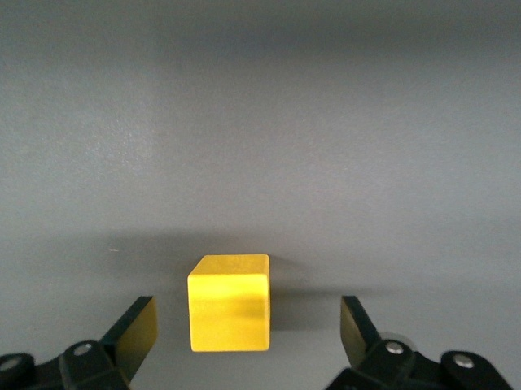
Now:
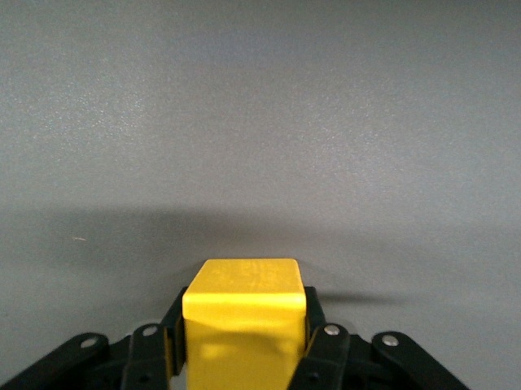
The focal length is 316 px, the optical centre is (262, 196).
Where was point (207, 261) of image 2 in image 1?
[205, 256]
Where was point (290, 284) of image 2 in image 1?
[259, 269]
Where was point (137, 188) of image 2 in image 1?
[152, 211]
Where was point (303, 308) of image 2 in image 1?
[266, 283]
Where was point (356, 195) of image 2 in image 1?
[308, 202]
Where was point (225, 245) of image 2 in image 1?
[217, 246]
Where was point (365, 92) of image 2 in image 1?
[308, 128]
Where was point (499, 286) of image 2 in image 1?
[420, 259]
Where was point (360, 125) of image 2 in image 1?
[306, 152]
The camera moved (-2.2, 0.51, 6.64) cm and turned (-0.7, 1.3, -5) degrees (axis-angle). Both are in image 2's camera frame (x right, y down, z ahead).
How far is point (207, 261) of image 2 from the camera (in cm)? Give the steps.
In image 1: (205, 256)
Lens distortion: small
Without the rotation = (205, 256) rotated by (0.7, -1.3, 5) degrees = (193, 247)
Parallax in x = 193 - 207 = -14 px
Pixels from centre = 193 - 262 = -69 px
Depth = (focal length × move right - pixels from centre × move ahead) / parallax = (316 × (-2.2) - (-69) × 6.64) / (-14) = (-695.2 - (-458.16)) / (-14) = -237.04 / (-14) = 16.9 cm
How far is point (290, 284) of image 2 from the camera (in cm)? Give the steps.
In image 1: (259, 269)
Lens distortion: small
Without the rotation = (259, 269) rotated by (0.7, -1.3, 5) degrees = (246, 264)
Parallax in x = 246 - 290 = -44 px
Pixels from centre = 246 - 262 = -16 px
Depth = (focal length × move right - pixels from centre × move ahead) / parallax = (316 × (-2.2) - (-16) × 6.64) / (-44) = (-695.2 - (-106.24)) / (-44) = -588.96 / (-44) = 13.4 cm
